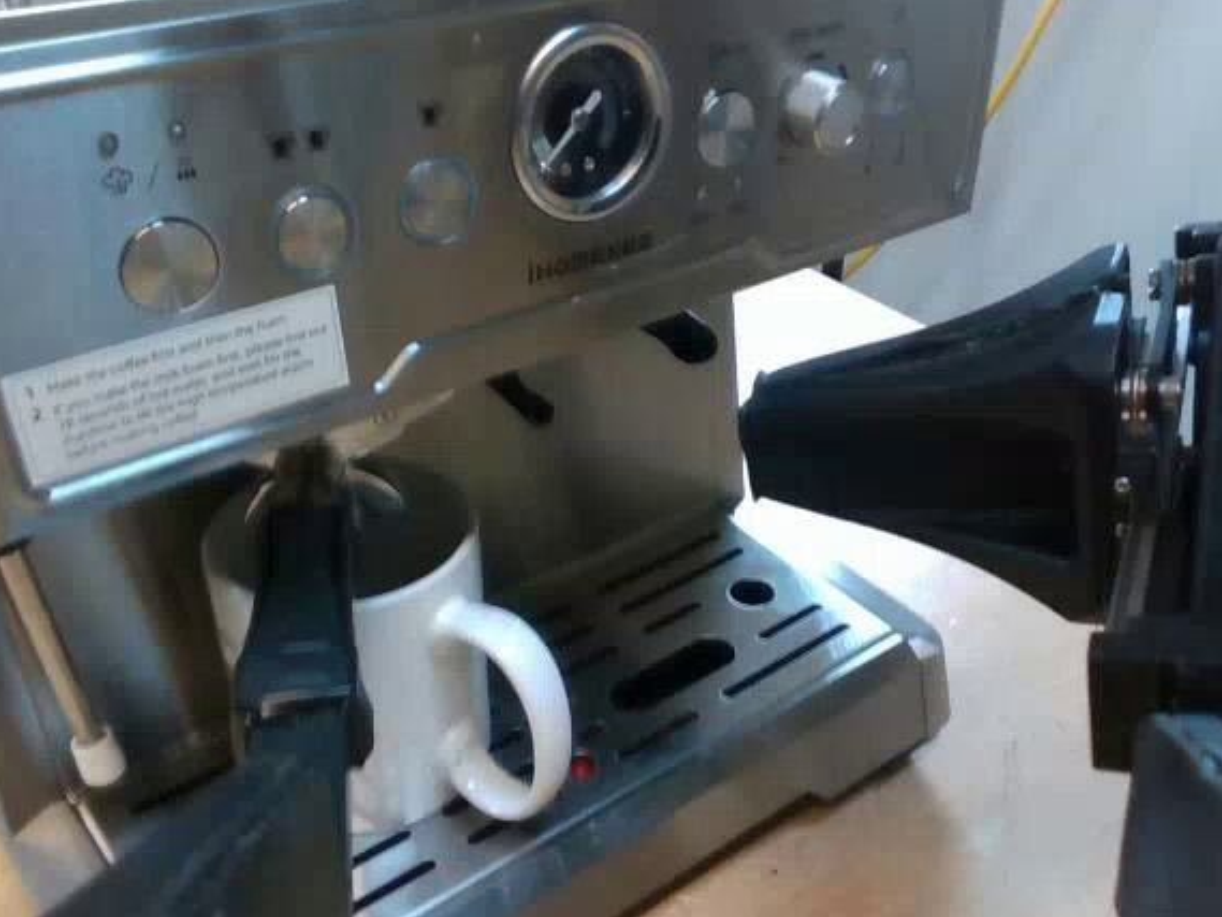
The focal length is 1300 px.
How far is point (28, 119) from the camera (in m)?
0.225
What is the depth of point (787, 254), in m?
0.370
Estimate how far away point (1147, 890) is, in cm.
11.5
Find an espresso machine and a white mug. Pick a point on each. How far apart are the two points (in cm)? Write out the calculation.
Espresso machine: at (295, 217), depth ≈ 26.6 cm
White mug: at (424, 626), depth ≈ 37.9 cm
Difference in the image plane ≈ 9.0 cm
Depth difference = 37.9 - 26.6 = 11.3 cm
Total distance = √(difference in the image plane² + depth difference²) = √(9.0² + 11.3²) = 14.4 cm
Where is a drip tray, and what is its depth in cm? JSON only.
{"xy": [739, 690], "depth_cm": 47.8}
